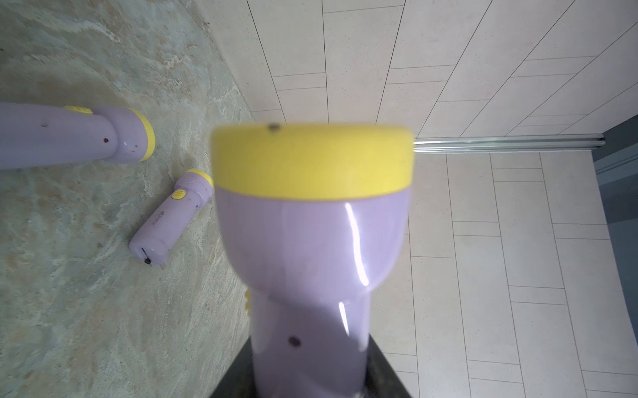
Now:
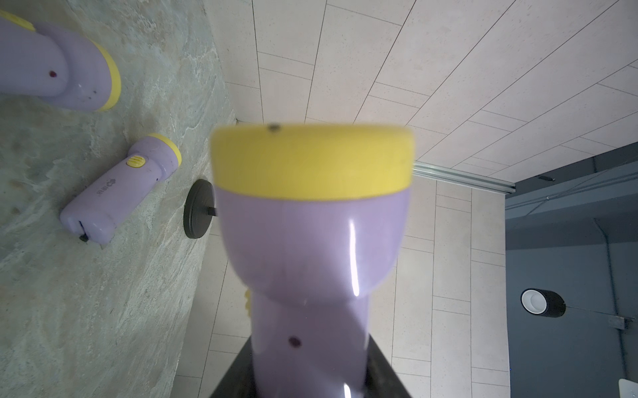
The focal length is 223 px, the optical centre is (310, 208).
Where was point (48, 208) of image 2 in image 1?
[121, 241]
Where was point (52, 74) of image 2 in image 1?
[105, 140]
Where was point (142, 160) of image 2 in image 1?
[183, 192]
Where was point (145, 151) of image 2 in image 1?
[184, 184]
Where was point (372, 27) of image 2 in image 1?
[372, 17]
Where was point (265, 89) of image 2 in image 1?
[286, 107]
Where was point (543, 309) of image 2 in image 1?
out of view
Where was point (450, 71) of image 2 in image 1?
[471, 31]
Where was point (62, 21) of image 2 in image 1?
[113, 101]
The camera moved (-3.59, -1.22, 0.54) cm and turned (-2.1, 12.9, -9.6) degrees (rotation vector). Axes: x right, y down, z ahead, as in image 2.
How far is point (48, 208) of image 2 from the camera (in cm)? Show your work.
Same point in image 1: (121, 241)
Lens distortion: small
Corrected for the turn = (121, 241) rotated by (2.1, -12.9, 9.6) degrees = (10, 195)
Disparity in x = 10 - 48 = -38 px
Pixels from centre = 10 - 310 = -300 px
Depth = (focal length * move right - pixels from centre * move ahead) / disparity = (223 * (-3.59) - (-300) * 0.54) / (-38) = (-800.57 - (-162)) / (-38) = -638.57 / (-38) = 16.8 cm
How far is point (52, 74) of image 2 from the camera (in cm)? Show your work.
Same point in image 1: (105, 140)
Lens distortion: small
Corrected for the turn = (105, 140) rotated by (2.1, -12.9, 9.6) degrees = (2, 61)
Disparity in x = 2 - 52 = -50 px
Pixels from centre = 2 - 310 = -308 px
Depth = (focal length * move right - pixels from centre * move ahead) / disparity = (223 * (-3.59) - (-308) * 0.54) / (-50) = (-800.57 - (-166.32)) / (-50) = -634.25 / (-50) = 12.7 cm
